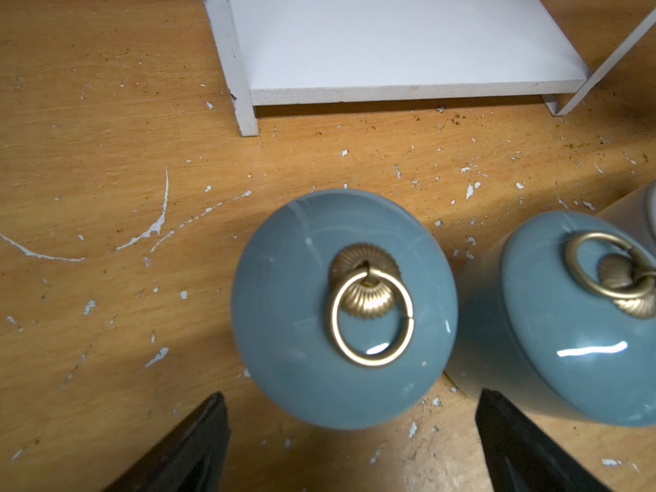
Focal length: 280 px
Give me the direct distance from the spot at pixel 507,329 to the spot at pixel 146,317. I need it in inches. Tell me briefly.
Answer:
Somewhere around 6.8 inches.
Next, the distance between the spot at pixel 175,225 and the spot at pixel 208,451. I need it in inches. Tell me briefly.
Answer:
About 5.1 inches apart.
Looking at this photo, is the spot at pixel 208,451 farther from the camera than the spot at pixel 175,225?
Answer:
nope
Could you check if the spot at pixel 116,189 is closer to the camera than 4 inches?
Answer:
nope
Where along the depth axis is the spot at pixel 507,329, counting from the camera in inches? Tell me briefly.
Answer:
Its depth is about 3.7 inches.
i need the depth for the spot at pixel 146,317
I need it in inches. Tell me briefly.
Answer:
It's 6.2 inches away.
